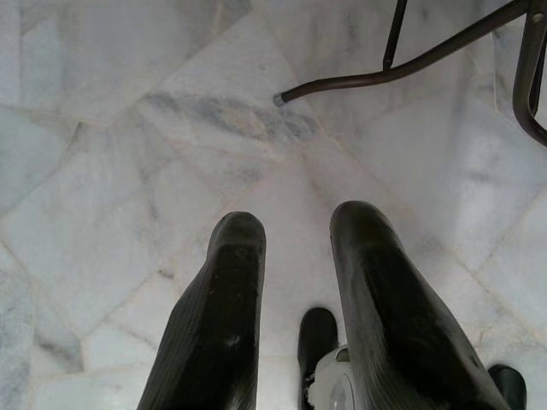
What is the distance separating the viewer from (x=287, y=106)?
724 mm

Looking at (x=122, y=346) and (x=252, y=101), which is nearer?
(x=122, y=346)

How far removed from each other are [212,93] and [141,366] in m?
0.554

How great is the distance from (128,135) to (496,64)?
0.791 metres

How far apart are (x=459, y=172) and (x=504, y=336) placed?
31.0 cm

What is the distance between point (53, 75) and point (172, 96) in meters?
0.287

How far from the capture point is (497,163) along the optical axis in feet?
2.241

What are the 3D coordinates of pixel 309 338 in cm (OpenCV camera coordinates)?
(5.7, 23.3, 60.9)

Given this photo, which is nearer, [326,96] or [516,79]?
[516,79]

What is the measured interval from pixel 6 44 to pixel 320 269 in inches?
34.83

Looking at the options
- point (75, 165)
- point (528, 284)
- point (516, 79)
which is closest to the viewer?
point (516, 79)

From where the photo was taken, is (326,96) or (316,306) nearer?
(316,306)

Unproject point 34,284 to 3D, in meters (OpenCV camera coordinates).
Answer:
(-0.471, 0.152, 0.668)

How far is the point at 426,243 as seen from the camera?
0.654 m

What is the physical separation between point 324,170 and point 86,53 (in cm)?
60.9

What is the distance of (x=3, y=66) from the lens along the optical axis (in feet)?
2.582

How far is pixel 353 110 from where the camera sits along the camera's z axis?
71.6 cm

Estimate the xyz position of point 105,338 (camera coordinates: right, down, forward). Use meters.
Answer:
(-0.319, 0.245, 0.640)

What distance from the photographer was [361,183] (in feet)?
2.238

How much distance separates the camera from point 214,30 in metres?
0.778

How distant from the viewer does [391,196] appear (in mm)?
675

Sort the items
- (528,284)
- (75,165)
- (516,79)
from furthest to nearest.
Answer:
(75,165) > (528,284) > (516,79)

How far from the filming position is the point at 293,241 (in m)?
0.662
